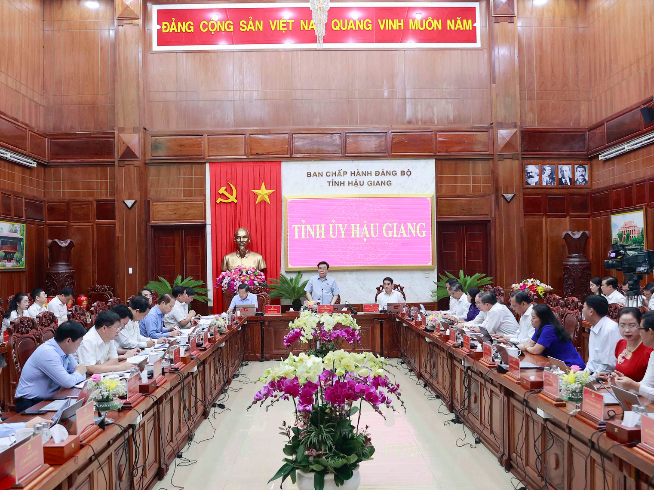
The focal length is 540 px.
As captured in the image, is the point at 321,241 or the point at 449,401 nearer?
the point at 449,401

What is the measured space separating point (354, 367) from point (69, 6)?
10.3 m

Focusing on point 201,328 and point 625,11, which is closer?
point 201,328

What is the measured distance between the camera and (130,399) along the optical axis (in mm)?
2910

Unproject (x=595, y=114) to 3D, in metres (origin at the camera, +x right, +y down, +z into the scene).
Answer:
(4.93, -2.39, 9.92)

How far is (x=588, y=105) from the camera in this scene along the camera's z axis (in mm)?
10083

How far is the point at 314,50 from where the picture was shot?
9.94 metres

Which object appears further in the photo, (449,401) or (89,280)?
(89,280)

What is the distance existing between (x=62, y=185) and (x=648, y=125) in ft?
32.5

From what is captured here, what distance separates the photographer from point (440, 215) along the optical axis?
32.5ft

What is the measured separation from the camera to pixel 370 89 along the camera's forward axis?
32.7ft

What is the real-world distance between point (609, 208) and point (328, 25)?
19.8 feet

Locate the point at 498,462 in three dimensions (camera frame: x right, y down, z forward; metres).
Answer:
(1.17, 1.49, 3.70)

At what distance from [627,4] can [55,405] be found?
10.1m

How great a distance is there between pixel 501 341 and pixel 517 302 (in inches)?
15.1

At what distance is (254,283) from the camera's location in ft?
28.7

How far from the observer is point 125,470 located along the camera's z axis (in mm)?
2821

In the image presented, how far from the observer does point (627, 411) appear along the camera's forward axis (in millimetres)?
2296

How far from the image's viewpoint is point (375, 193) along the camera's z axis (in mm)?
9862

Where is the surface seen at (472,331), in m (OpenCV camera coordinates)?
(1.40, 0.84, 5.20)

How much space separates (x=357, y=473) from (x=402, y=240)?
7.64 meters
